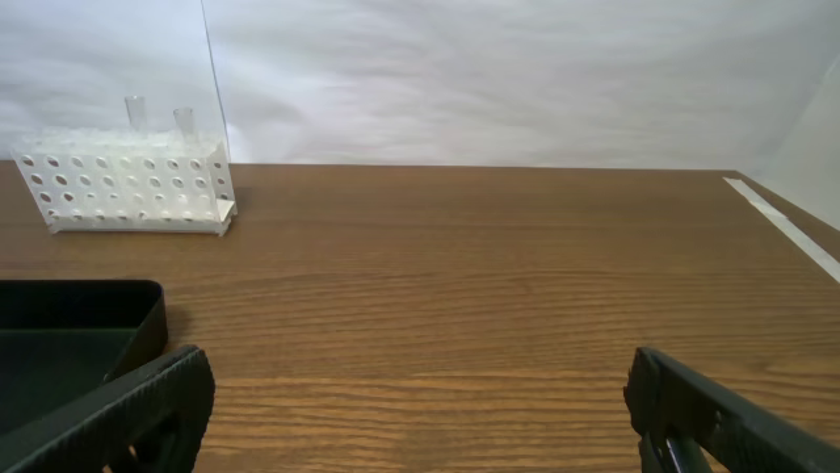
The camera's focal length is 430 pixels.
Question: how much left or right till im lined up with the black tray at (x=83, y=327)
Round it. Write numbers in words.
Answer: twenty-seven centimetres left

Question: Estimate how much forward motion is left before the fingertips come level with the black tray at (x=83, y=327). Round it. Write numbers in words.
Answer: fifteen centimetres

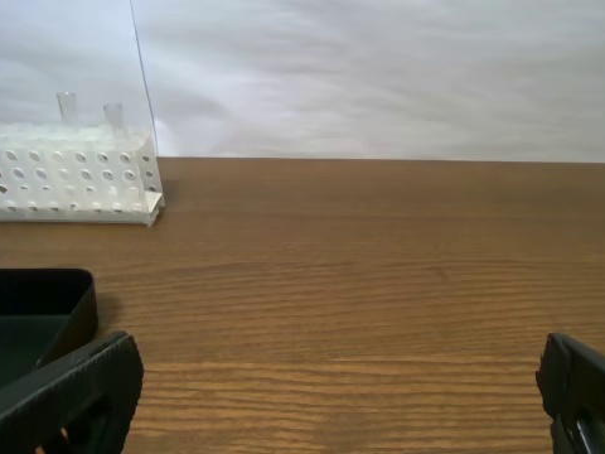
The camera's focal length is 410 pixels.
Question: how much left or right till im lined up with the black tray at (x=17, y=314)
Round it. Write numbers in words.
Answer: twenty-seven centimetres left

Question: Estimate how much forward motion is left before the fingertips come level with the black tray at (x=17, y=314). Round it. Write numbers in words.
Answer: fifteen centimetres

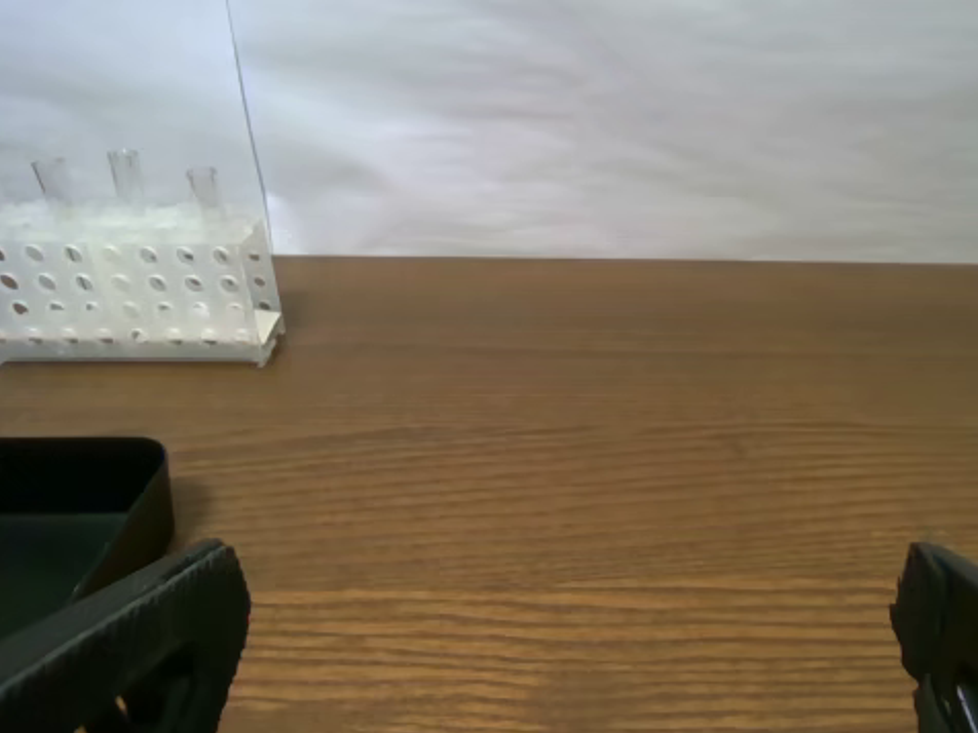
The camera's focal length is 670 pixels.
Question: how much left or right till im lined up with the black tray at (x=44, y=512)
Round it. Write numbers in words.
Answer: twenty-seven centimetres left

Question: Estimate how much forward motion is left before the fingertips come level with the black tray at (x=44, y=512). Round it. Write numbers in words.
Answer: fifteen centimetres

